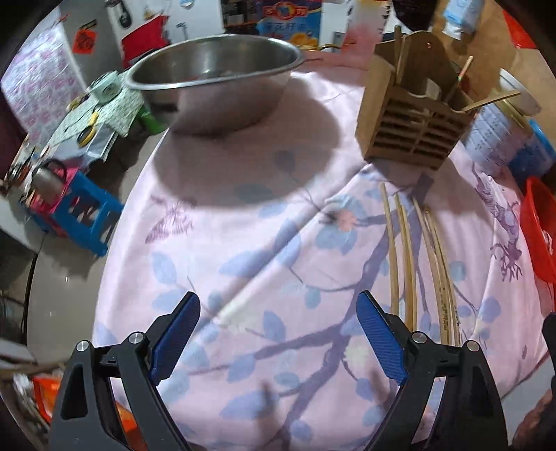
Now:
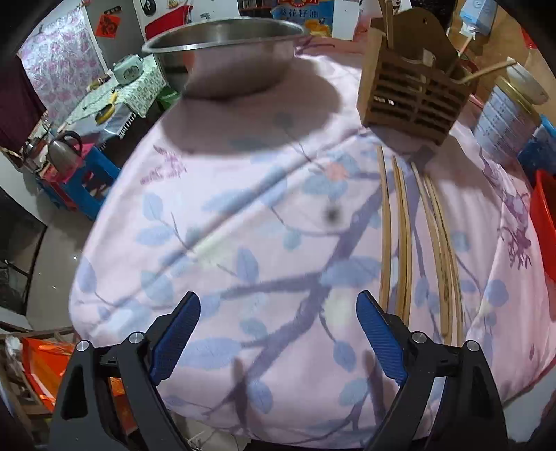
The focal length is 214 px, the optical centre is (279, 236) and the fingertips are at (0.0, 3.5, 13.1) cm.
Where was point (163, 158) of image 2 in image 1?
[164, 211]
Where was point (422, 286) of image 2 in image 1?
[425, 320]
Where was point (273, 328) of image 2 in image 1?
[304, 377]
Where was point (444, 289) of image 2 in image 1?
[444, 319]
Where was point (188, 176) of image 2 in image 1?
[196, 232]
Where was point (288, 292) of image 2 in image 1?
[315, 346]
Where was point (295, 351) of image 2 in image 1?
[325, 393]
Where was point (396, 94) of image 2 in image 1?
[400, 129]
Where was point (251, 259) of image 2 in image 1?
[277, 321]
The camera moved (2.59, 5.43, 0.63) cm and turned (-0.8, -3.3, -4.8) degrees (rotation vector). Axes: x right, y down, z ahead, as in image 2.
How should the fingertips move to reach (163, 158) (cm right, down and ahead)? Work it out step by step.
In image 1: (164, 211)
Lens distortion: too large to triangulate
Estimated depth ≈ 22.9 cm
Right of the camera ≈ -14.6 cm
Down from the camera ≈ -9.8 cm
From the fingertips = (right, down, depth) − fingertips = (-14.6, -9.8, 22.9) − (0.0, 3.5, 13.1) = (-14.6, -13.3, 9.8) cm
Between the fingers? no
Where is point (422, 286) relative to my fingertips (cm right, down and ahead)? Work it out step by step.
In image 1: (425, 320)
Lens distortion: too large to triangulate
Estimated depth ≈ 16.3 cm
Right of the camera ≈ 13.4 cm
Down from the camera ≈ 4.6 cm
From the fingertips = (right, down, depth) − fingertips = (13.4, 4.6, 16.3) − (0.0, 3.5, 13.1) = (13.4, 1.1, 3.2) cm
Between the fingers? no
